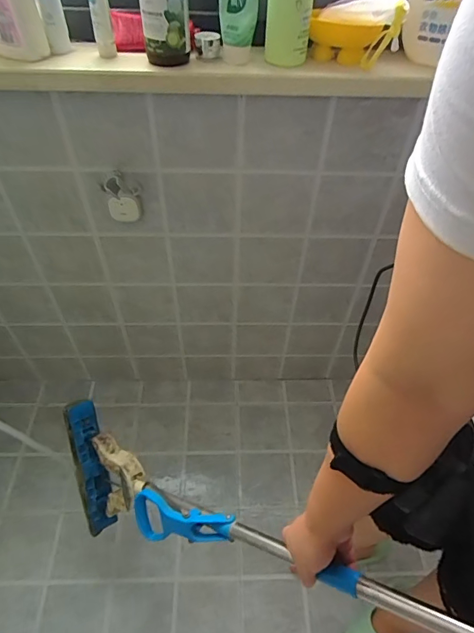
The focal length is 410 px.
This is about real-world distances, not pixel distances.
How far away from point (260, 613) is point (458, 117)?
1048mm

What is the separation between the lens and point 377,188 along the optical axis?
786mm

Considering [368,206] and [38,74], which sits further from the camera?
[368,206]

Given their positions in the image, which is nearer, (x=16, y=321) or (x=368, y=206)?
(x=368, y=206)

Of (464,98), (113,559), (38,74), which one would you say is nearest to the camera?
(464,98)

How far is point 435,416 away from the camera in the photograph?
300mm

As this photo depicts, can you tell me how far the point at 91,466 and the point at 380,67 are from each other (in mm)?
871

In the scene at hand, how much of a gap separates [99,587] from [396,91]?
116.1 centimetres

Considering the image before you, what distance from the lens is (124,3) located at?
0.636 metres

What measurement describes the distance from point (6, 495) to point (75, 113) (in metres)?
0.942

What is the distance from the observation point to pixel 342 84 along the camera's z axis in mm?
629

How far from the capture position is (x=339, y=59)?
0.643m

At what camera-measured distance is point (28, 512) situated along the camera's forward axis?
1.052 meters

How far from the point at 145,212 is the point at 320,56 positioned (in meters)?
0.412

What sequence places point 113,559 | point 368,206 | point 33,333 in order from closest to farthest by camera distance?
point 368,206 → point 113,559 → point 33,333

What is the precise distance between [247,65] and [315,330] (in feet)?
2.215

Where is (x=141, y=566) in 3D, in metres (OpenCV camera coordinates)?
(-0.224, 0.582, 0.979)

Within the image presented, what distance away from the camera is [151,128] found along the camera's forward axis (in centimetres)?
67.9

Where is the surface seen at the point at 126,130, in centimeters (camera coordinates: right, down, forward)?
(-18.1, -30.9, 68.1)

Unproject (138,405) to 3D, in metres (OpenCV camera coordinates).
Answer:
(-0.293, 0.261, 1.237)

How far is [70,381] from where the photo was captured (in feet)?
4.163

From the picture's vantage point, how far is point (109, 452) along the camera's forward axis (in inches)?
30.38

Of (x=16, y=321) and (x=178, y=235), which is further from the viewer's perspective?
(x=16, y=321)
